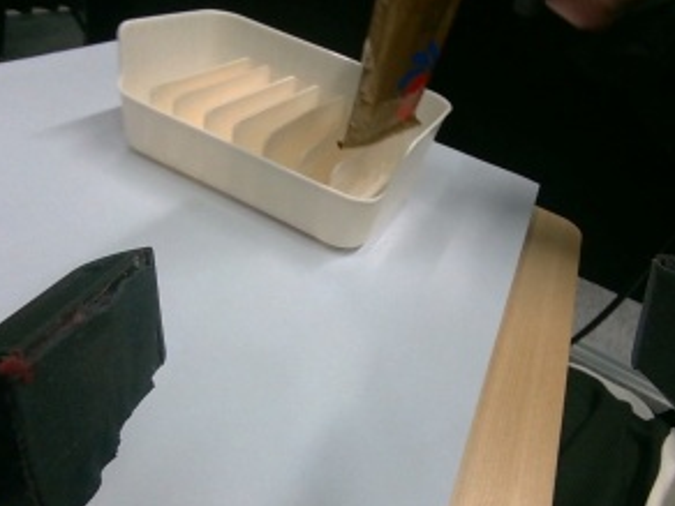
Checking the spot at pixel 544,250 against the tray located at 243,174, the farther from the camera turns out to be the spot at pixel 544,250.
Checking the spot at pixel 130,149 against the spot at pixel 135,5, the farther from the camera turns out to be the spot at pixel 135,5.
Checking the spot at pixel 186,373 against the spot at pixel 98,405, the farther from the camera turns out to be the spot at pixel 186,373.
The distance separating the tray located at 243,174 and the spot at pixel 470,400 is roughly 214 mm.
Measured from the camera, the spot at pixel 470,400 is 285 mm away.
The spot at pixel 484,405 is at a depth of 310 mm.
